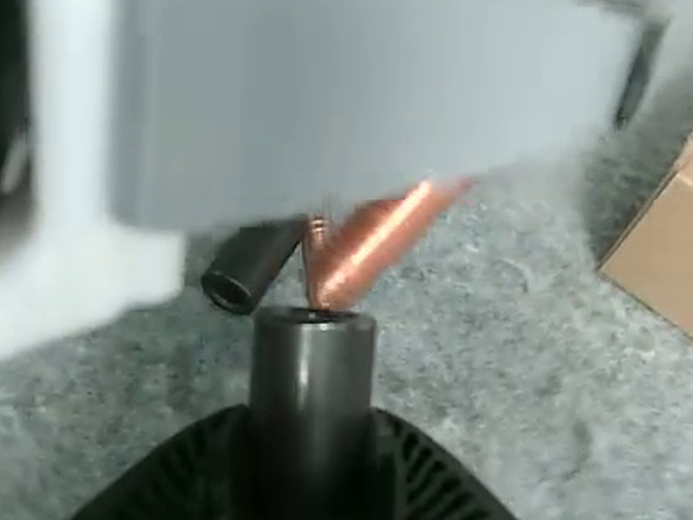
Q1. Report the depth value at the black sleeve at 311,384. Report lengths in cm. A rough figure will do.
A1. Roughly 12 centimeters.

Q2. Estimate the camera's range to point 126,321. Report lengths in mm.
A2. Roughly 220 millimeters.

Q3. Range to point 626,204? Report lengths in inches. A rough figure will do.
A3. Roughly 11 inches.

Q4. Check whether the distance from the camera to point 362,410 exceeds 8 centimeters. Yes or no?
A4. Yes.

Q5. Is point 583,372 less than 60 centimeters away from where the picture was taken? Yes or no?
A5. Yes.

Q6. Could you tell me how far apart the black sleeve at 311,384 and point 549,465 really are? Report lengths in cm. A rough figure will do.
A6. Roughly 13 centimeters.

